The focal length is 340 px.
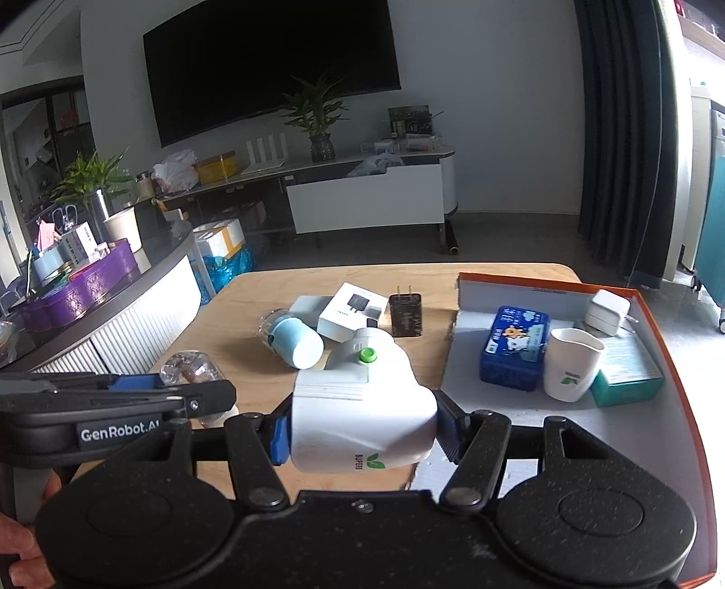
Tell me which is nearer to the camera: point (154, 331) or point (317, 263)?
point (154, 331)

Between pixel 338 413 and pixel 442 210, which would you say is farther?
pixel 442 210

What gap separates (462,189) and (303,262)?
85.5cm

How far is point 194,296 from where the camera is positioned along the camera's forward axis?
81.2cm

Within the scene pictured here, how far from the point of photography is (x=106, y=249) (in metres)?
0.56

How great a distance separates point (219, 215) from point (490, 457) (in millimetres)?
1709

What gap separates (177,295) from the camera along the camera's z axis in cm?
72.4

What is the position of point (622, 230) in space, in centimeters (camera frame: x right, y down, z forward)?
(102.1, -34.8, 102.1)

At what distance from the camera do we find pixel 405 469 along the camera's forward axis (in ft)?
0.79

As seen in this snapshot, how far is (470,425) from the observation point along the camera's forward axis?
0.315 ft

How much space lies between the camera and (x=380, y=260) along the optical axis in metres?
1.43

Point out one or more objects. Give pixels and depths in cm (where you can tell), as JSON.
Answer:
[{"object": "orange-rimmed tray", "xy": [652, 435]}, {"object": "blue box", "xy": [514, 346], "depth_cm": 28.6}, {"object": "white cup", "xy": [571, 364], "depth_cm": 23.7}, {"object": "teal box", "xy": [628, 372], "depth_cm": 23.2}, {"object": "white adapter", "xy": [607, 310], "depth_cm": 26.7}]

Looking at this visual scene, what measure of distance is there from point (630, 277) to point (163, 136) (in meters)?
2.38

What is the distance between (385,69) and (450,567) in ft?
5.41

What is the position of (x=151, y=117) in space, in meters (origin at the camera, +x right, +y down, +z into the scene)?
(-1.283, -1.210, 1.471)

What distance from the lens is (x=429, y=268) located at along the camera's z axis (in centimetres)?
50.9

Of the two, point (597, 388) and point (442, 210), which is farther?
point (442, 210)

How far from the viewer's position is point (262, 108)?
1.37m
